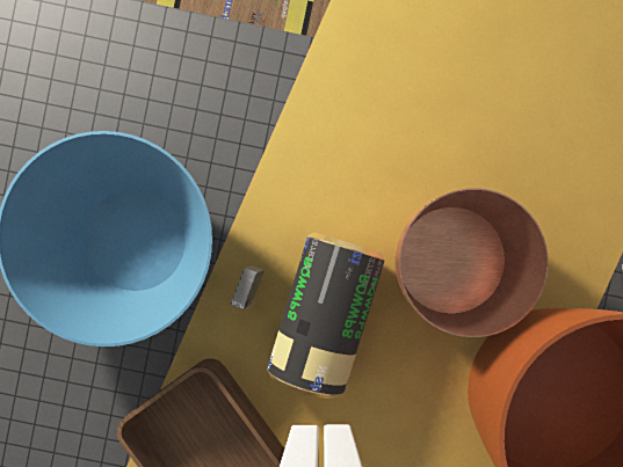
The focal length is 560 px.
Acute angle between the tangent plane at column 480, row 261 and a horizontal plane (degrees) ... 0
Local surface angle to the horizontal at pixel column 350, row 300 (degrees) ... 27
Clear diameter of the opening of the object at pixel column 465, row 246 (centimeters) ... 11
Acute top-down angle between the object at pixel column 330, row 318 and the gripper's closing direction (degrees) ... 73
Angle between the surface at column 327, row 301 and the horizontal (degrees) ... 4
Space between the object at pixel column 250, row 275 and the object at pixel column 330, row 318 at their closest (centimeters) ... 3
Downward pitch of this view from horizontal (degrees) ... 88
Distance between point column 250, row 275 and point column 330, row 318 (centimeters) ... 7
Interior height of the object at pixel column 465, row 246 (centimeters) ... 8
